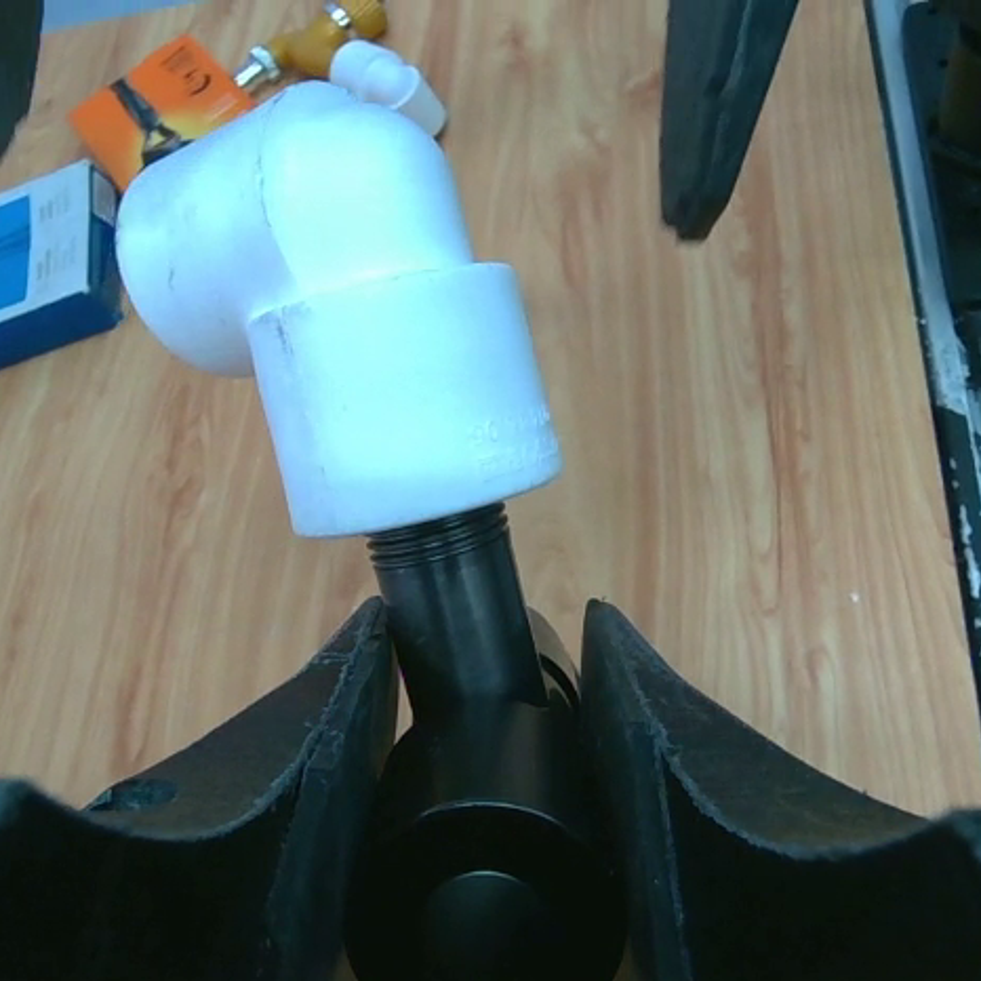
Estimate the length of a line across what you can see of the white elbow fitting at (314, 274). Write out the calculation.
True size ≈ 5.5 cm
Edges: (225, 126), (457, 510)
Size in the image = √((457 - 225)² + (510 - 126)²) = 449 px
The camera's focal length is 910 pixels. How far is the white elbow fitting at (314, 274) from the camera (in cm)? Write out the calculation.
Depth = focal length × true size / size in the image = 910 × 5.5 / 449 = 11.1 cm
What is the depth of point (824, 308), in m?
0.43
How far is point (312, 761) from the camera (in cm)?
8.4
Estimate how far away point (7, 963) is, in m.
0.03
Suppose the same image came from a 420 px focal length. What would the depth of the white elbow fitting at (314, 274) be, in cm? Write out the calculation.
Depth = focal length × true size / size in the image = 420 × 5.5 / 449 = 5.1 cm
